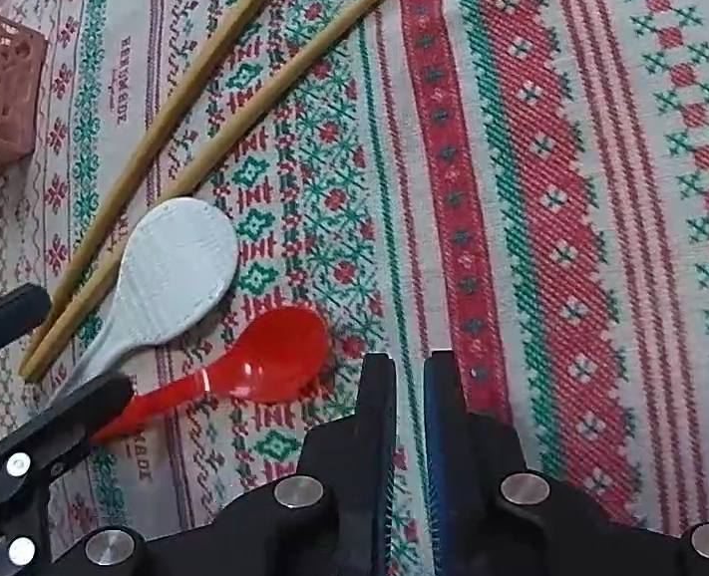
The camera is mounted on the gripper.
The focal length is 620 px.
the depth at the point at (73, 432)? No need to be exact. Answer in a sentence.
The z-distance from the camera to the point at (73, 432) is 17cm.
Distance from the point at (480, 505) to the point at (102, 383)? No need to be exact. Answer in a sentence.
The segment joining the point at (102, 383) and the point at (480, 505) has a length of 14cm.
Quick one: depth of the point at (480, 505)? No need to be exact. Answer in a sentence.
The distance between the lens and the point at (480, 505) is 8cm.
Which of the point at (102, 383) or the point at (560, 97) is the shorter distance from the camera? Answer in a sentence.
When the point at (102, 383) and the point at (560, 97) are compared by distance to the camera, the closer is the point at (560, 97).
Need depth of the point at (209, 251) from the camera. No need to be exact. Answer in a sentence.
Seen from the camera, the point at (209, 251) lies at a depth of 21cm.
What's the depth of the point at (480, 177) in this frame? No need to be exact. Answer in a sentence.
In this image, the depth of the point at (480, 177) is roughly 16cm.
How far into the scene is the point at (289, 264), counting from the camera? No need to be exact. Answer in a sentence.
The point at (289, 264) lies at roughly 19cm from the camera.
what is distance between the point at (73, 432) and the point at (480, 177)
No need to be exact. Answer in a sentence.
The distance of the point at (73, 432) from the point at (480, 177) is about 14cm.
